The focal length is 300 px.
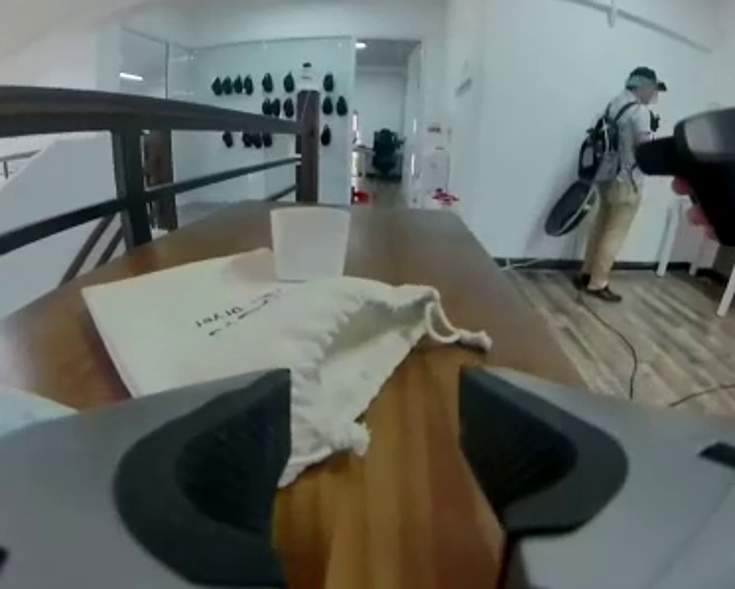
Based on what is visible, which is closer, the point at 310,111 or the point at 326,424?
the point at 326,424

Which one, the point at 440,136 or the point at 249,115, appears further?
the point at 440,136

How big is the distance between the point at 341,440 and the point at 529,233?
2.357 m

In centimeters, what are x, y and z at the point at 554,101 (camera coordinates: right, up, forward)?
(135.8, 131.7, 159.8)

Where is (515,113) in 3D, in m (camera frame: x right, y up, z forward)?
(1.045, 1.222, 1.671)

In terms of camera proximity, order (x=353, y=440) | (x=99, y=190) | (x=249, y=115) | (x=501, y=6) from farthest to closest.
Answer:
(x=99, y=190) > (x=501, y=6) > (x=249, y=115) > (x=353, y=440)

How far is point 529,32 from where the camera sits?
1.374 metres

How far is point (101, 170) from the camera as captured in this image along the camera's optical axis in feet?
5.289

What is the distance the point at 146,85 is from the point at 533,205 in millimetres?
4590

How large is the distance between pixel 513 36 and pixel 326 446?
2420mm

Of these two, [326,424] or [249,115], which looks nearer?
[326,424]

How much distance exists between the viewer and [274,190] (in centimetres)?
389.9

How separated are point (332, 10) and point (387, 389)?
426.5 centimetres

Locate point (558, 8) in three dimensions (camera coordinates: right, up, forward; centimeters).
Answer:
(138.8, 194.2, 124.7)

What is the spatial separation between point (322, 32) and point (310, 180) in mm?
2577

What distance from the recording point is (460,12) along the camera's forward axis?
1984 mm

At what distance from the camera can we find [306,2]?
8.324 ft

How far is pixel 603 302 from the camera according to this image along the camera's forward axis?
1.661m

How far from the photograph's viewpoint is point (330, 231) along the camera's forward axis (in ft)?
1.091

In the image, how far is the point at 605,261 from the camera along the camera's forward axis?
64.35 inches

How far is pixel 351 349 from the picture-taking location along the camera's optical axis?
23.5 centimetres

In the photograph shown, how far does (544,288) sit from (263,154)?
12.445 feet

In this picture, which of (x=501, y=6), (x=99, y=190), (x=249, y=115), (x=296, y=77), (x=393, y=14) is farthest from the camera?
(x=296, y=77)
